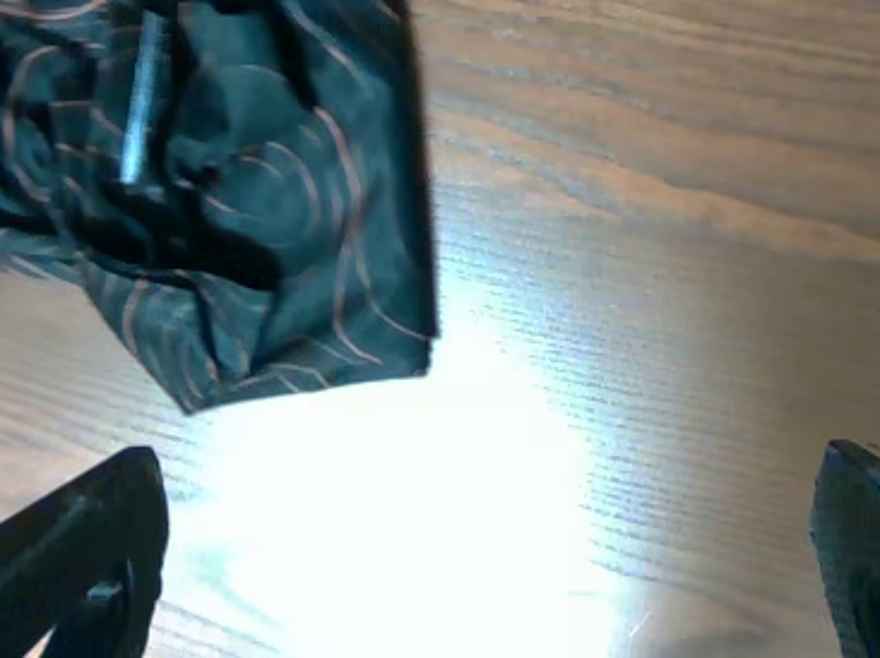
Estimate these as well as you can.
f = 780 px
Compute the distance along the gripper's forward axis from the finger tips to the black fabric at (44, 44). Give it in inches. 11 in
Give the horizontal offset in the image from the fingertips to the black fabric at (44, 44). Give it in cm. 20 cm to the left
